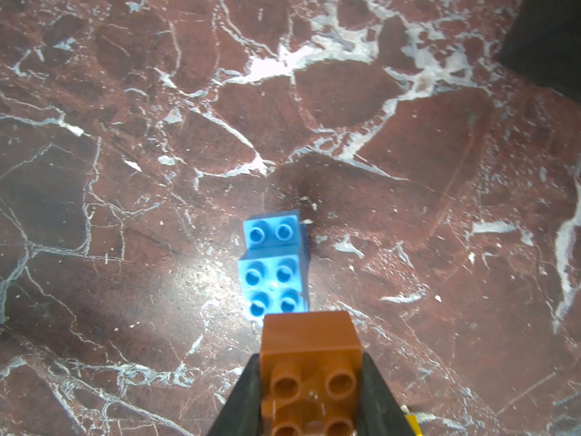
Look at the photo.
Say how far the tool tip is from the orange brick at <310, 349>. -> My estimate: 2.2 cm.
